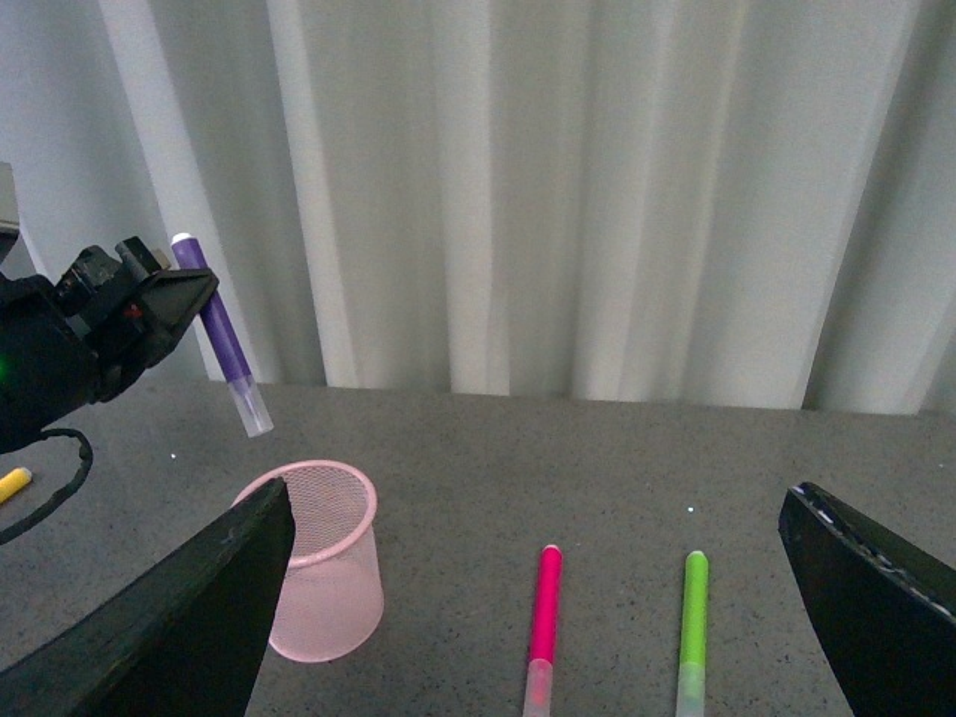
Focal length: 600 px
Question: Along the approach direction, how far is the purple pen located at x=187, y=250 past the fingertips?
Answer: About 237 millimetres.

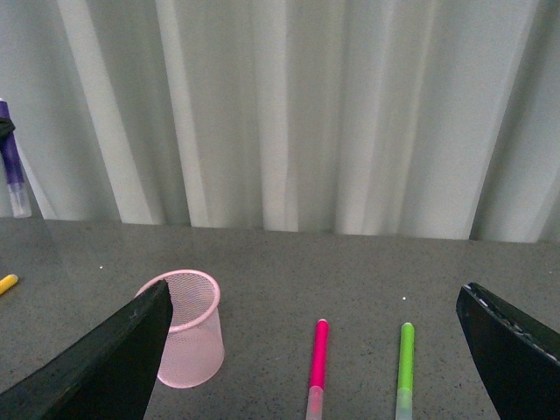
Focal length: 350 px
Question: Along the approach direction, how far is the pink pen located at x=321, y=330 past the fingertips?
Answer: About 229 millimetres.

